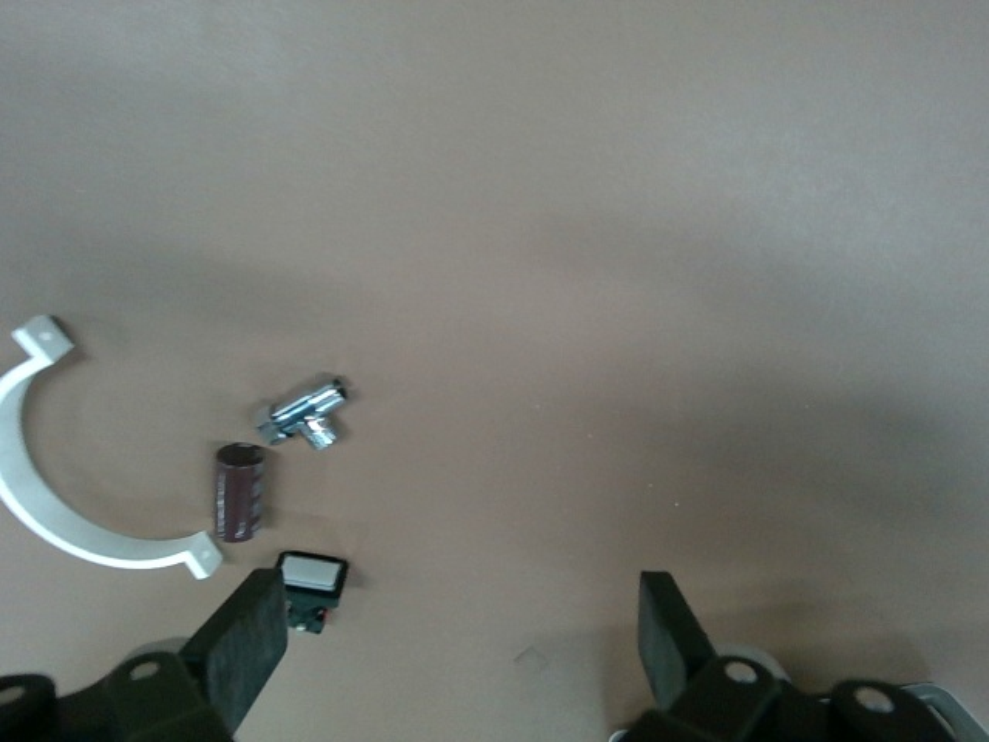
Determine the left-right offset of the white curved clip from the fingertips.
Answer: Left: 307 millimeters
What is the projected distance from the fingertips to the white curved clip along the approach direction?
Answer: 230 millimeters
